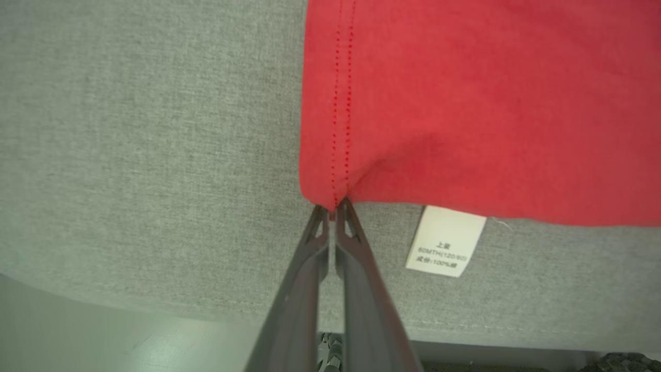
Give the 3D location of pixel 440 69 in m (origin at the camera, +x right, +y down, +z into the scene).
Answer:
(0.042, -0.041, 0.093)

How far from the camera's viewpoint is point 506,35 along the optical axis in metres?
0.091

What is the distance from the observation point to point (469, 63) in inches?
3.64

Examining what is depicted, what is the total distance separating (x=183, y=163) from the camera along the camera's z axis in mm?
101

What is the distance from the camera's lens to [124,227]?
10.7 cm

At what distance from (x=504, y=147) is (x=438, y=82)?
1.41 inches

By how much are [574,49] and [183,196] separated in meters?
0.167

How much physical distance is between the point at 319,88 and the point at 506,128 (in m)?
0.074

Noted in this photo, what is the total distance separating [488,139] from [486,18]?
0.149 ft

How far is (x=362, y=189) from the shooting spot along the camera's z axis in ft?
0.330

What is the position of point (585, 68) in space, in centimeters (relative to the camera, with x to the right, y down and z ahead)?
(10.2, -4.4, 9.3)

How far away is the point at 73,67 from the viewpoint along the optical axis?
0.330 ft

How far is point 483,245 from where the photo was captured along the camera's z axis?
108 mm

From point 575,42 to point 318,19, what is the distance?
10.0 cm

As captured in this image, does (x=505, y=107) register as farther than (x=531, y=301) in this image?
No

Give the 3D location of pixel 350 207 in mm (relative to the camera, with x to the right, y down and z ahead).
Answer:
(8, 11, 93)

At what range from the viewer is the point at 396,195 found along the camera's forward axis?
10.1cm

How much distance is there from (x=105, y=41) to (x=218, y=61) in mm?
51

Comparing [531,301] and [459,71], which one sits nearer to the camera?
[459,71]

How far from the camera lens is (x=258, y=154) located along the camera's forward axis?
99mm
